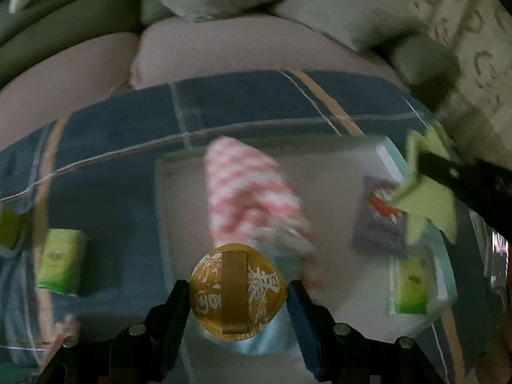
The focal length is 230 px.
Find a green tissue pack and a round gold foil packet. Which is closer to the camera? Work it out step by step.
Green tissue pack: at (64, 245), depth ~ 17.7 cm
Round gold foil packet: at (236, 291), depth ~ 11.0 cm
Depths: 11.0 < 17.7
Closer: round gold foil packet
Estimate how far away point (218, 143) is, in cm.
19.8
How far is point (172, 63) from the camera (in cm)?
37.2
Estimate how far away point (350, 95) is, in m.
0.328
